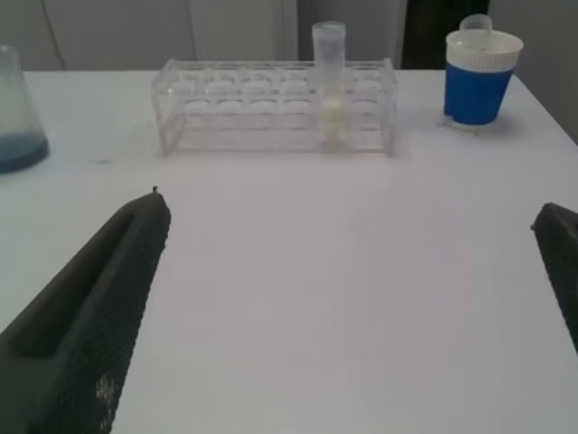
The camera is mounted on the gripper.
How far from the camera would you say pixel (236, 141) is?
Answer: 51.1 cm
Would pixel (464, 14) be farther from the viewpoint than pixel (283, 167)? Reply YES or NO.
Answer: YES
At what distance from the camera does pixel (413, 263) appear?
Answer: 36.1 cm
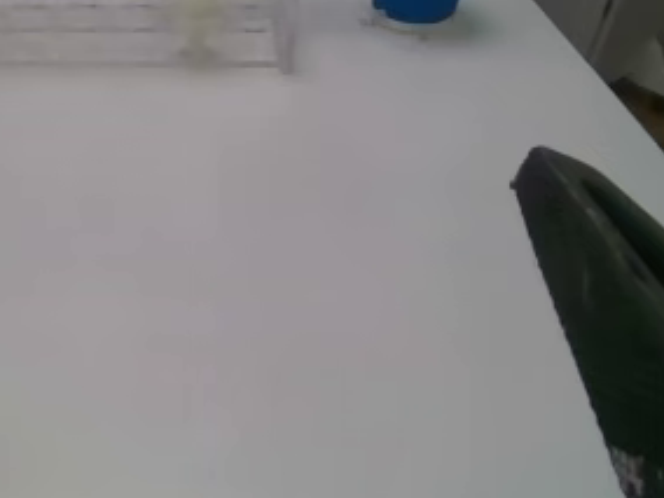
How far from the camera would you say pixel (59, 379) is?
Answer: 29.5 cm
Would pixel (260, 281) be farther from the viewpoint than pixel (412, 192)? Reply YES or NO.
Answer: NO
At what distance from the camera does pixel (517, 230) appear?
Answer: 40.2 cm
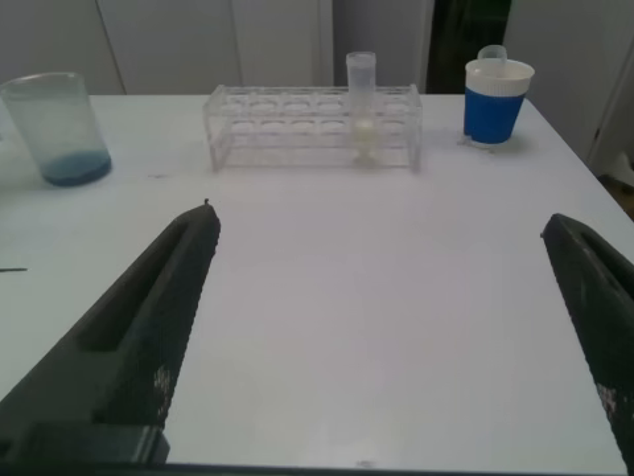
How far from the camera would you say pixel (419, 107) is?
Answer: 46.8 cm
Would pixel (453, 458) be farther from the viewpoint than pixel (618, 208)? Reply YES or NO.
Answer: NO
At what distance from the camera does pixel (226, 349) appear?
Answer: 30.8 cm
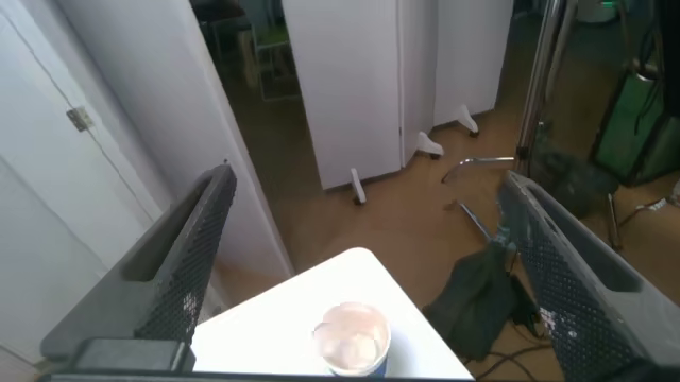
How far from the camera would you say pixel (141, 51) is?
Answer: 81.2 cm
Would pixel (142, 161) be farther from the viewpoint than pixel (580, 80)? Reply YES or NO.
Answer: NO
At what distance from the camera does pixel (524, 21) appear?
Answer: 283.1 cm
